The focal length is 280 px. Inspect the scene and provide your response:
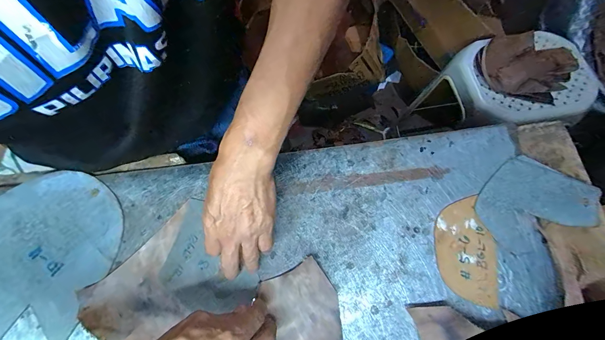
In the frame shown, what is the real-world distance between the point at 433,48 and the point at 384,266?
1.089 metres

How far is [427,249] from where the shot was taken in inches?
14.05

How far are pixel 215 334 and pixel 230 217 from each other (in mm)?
105

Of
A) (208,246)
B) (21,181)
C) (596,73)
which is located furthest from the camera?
(596,73)

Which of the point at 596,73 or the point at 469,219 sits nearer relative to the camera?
the point at 469,219

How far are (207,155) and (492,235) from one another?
0.408 meters

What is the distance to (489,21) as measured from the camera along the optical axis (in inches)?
35.69

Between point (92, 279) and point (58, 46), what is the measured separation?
299 mm

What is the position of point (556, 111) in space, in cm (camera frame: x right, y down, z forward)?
(63.1, -14.6, 70.2)

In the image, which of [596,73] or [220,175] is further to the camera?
[596,73]

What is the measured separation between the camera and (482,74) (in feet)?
2.419

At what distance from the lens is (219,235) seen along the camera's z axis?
29.3cm

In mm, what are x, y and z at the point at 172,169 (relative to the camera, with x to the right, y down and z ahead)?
(-181, -1, 392)

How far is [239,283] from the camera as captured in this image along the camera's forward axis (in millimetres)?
354

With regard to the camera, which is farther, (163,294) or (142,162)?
(142,162)

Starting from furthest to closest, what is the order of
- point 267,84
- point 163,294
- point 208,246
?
point 163,294, point 208,246, point 267,84

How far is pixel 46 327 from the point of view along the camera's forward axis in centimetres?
34.6

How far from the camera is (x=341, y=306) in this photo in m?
0.344

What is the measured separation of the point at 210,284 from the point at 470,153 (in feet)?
1.256

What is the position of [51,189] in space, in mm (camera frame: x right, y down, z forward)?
(-341, 26, 383)

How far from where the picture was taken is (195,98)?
0.418 m

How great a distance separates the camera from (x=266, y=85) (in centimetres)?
25.8

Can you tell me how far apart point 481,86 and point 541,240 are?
1.701ft
